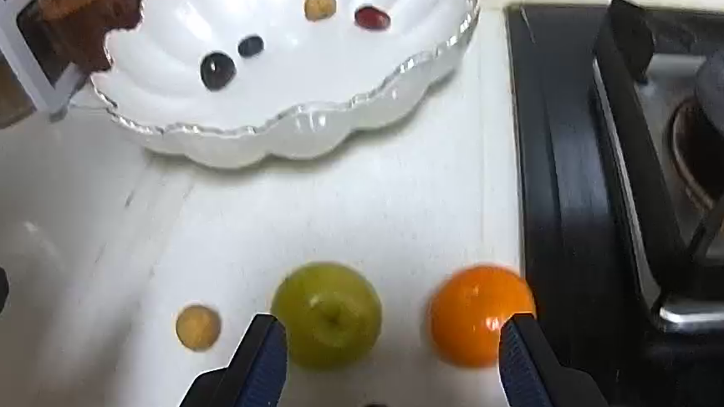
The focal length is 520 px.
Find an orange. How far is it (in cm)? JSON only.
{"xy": [480, 316], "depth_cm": 19.7}
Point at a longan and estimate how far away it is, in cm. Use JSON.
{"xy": [197, 328], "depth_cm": 23.1}
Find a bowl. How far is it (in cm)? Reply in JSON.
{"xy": [301, 130], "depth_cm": 25.9}
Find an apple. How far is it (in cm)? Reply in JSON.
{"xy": [326, 316], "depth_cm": 20.0}
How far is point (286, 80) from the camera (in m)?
0.376
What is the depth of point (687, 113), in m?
0.284
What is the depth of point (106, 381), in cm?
23.2
